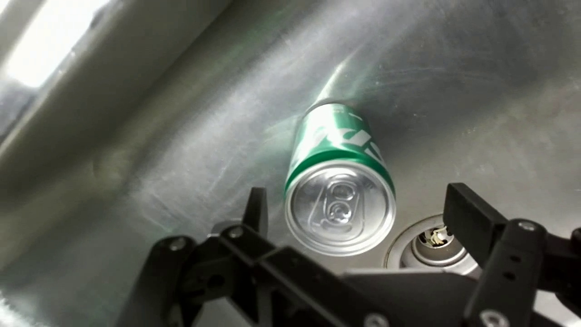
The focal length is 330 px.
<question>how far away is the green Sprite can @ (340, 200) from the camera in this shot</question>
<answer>around 16.2 centimeters</answer>
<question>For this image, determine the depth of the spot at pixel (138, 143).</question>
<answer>around 25.2 centimeters</answer>
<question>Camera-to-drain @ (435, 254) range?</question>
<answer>around 29.3 centimeters</answer>
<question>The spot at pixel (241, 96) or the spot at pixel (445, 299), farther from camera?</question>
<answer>the spot at pixel (241, 96)</answer>
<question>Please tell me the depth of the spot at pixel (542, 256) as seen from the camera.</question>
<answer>around 9.7 centimeters</answer>
